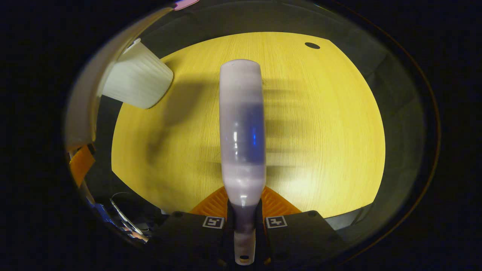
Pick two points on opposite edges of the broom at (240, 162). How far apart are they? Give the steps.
True size ≈ 3.8 cm
Opposite edges: (221, 163), (265, 161)
Apparent size = sqrt((265 - 221)^2 + (163 - 161)^2) = 44 px
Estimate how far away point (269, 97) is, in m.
0.219
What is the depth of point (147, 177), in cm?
27.0
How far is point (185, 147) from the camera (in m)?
0.247
